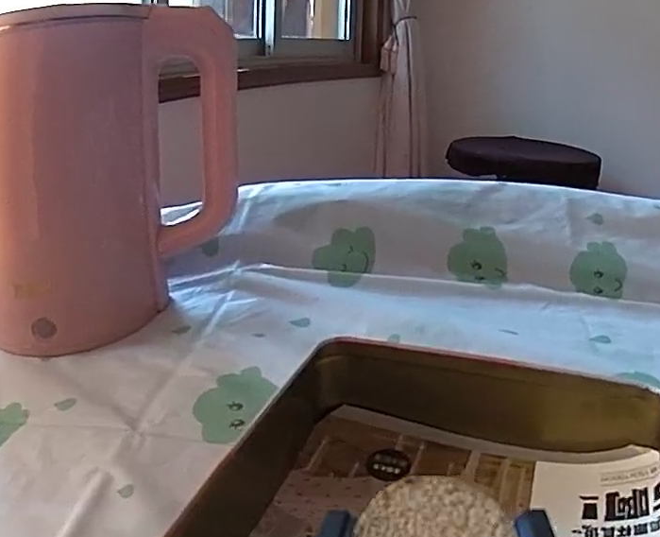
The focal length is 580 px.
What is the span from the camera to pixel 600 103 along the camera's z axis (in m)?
2.246

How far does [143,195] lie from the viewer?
0.365m

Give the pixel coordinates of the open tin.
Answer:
(481, 355)

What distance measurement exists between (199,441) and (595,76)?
2.472m

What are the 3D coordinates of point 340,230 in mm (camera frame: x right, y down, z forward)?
(7, -29, 434)

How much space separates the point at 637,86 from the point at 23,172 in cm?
246.0

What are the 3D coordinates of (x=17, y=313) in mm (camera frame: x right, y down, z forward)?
(-202, 19, 332)

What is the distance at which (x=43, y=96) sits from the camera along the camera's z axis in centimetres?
30.3

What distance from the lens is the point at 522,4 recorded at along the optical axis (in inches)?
89.30

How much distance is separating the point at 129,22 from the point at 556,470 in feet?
1.107

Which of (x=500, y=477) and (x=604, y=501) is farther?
(x=500, y=477)

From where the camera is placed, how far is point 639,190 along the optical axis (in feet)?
7.446

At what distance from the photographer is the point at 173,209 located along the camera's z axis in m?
0.410

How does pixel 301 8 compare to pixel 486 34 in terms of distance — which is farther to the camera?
pixel 486 34

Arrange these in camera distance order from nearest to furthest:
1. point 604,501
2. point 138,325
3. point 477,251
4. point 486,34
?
point 604,501
point 138,325
point 477,251
point 486,34

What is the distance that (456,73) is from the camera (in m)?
2.482

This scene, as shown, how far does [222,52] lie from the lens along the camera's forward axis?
1.163ft

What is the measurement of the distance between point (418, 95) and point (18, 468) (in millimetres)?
2304

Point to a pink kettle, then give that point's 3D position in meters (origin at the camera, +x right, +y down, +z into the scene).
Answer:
[93,180], at (-0.145, -0.058, 0.332)
